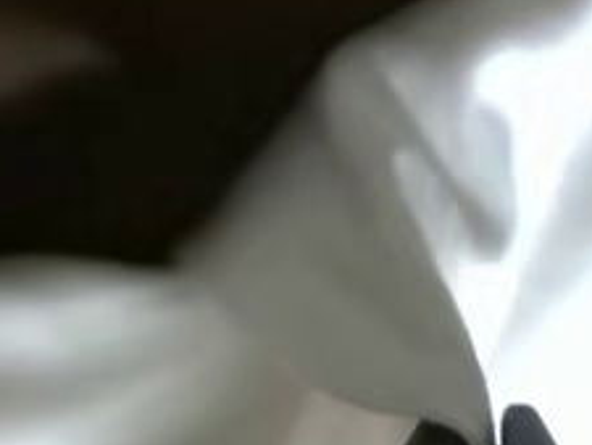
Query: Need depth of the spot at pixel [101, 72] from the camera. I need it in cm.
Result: The spot at pixel [101, 72] sits about 12.7 centimeters away.
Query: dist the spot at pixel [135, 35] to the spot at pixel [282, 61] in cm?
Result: I'd say 2.2 centimeters.
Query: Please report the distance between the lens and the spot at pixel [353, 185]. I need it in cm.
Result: Its depth is about 14.0 centimeters.
